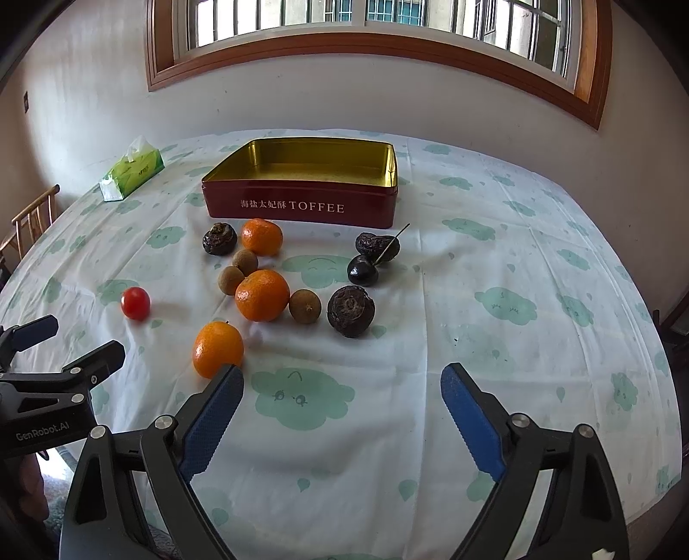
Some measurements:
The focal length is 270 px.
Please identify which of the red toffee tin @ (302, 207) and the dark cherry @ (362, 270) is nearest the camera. the dark cherry
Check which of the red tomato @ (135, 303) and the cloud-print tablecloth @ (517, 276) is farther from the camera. the cloud-print tablecloth
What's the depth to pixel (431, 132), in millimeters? 617 millimeters
